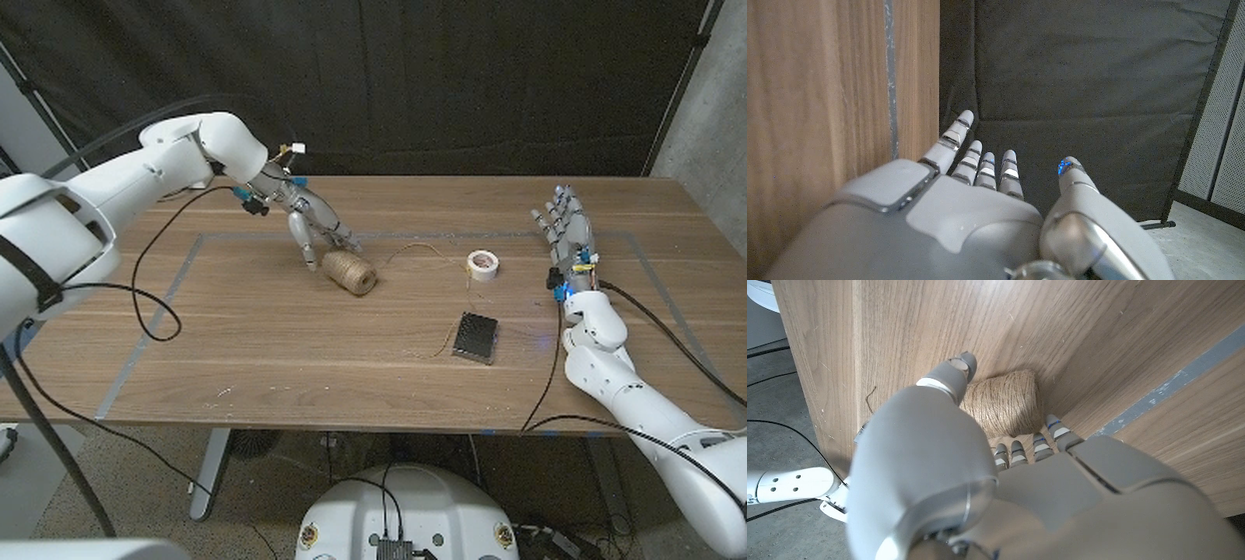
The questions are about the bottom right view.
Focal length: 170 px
How far is the cylinder near <1000, 403> from the spot at <873, 382>? I need it in centimeters. Format: JSON
Answer: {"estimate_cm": 23.3}
Estimate the distance from the camera to the cylinder near <1000, 403>. I need it in centimeters. Format: JSON
Answer: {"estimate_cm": 18.9}
What's the distance between the spot at <786, 327> and the spot at <814, 420>? I need it in centimeters. Format: JSON
Answer: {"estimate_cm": 20.4}
The spot at <831, 534>: less than 40 centimeters from camera? Format: JSON
Answer: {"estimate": false}
What's the distance from my viewpoint to the spot at <854, 364>? I need it in centimeters. Format: JSON
Answer: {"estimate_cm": 27.5}
